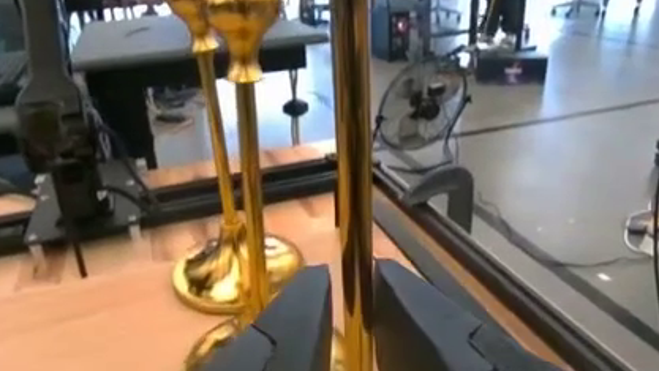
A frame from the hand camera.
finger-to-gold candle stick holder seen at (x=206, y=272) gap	15.7cm
